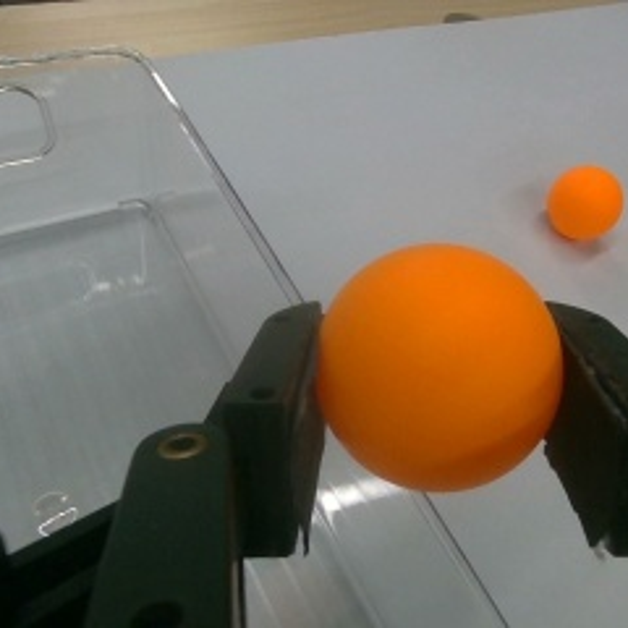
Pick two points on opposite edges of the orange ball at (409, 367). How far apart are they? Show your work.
True size ≈ 3.6 cm
Edge pixels: (317, 367), (561, 367)
Size in the image = 561 - 317 = 244 px
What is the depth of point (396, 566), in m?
0.199
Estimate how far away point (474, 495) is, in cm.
22.2
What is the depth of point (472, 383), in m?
0.073
